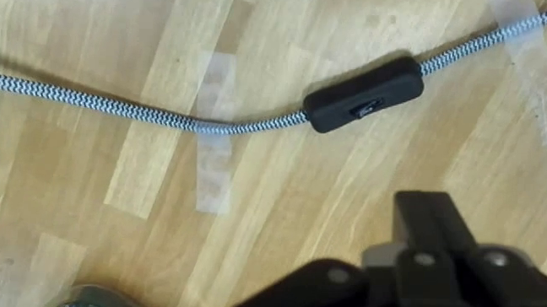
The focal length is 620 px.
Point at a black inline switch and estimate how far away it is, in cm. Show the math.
Position in the image: (387, 86)
Edges: (308, 117), (420, 72)
Span in pixels = √((420 - 308)² + (117 - 72)²) = 121 px
Actual span ≈ 5.7 cm
Depth = focal length · actual span / span in pixels = 620 · 5.7 / 121 = 29.2 cm
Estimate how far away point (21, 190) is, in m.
0.34
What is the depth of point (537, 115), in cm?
31.7
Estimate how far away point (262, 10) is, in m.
0.29
